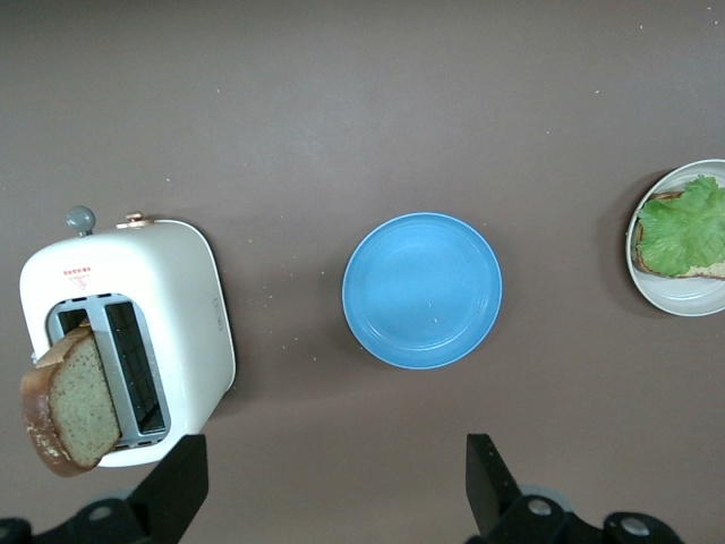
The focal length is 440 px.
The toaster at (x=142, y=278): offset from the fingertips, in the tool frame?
Left by 18.7 centimetres, up by 4.1 centimetres, forward by 22.4 centimetres.

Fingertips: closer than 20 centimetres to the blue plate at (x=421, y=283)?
No.

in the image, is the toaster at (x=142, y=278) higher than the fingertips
Yes.

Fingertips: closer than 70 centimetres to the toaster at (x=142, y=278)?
Yes.

